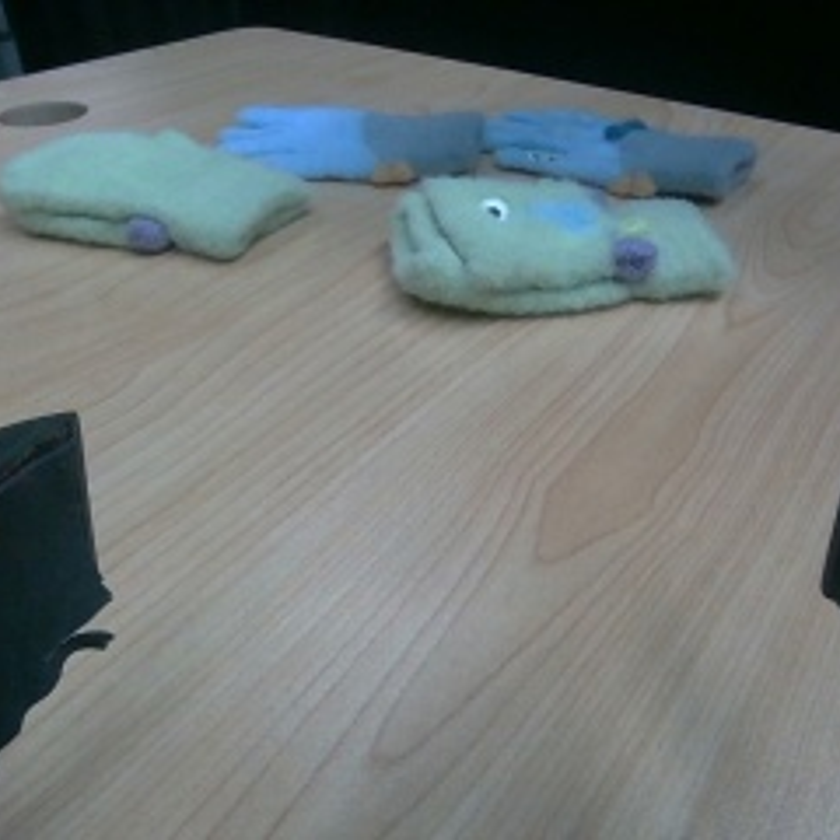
<question>Tell me how long the green face mitten at pixel (x=505, y=246) is, end to end.
A. 5.6 cm
B. 11.7 cm</question>
<answer>B. 11.7 cm</answer>
<question>Ranking the sock at pixel (x=334, y=145) and the green face mitten at pixel (x=505, y=246) by distance from the camera, which comes out farther?
A. the green face mitten
B. the sock</question>
<answer>B. the sock</answer>
